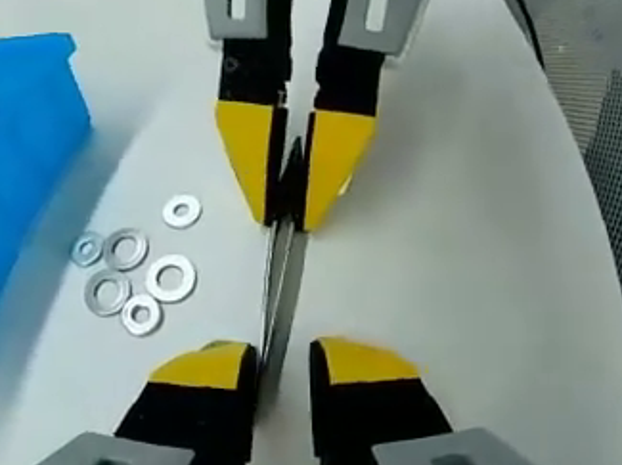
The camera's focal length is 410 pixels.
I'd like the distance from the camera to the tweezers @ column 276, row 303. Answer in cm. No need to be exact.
14 cm.

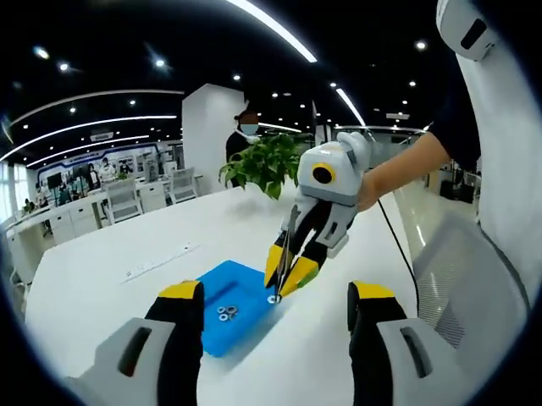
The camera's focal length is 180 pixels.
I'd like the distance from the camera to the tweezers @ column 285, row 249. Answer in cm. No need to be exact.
19 cm.

